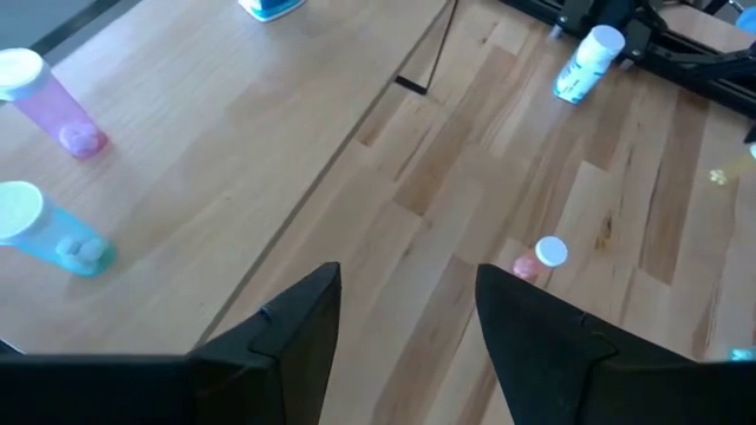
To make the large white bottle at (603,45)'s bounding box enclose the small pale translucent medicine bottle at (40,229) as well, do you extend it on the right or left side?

left

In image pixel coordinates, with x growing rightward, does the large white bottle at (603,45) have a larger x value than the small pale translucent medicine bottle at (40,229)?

yes

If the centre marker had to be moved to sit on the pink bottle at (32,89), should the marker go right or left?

left

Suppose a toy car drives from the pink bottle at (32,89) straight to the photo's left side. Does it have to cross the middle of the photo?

no

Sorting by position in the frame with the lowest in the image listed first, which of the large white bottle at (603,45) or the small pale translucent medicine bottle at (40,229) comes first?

the small pale translucent medicine bottle

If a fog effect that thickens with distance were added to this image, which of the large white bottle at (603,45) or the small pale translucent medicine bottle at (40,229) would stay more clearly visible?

the small pale translucent medicine bottle

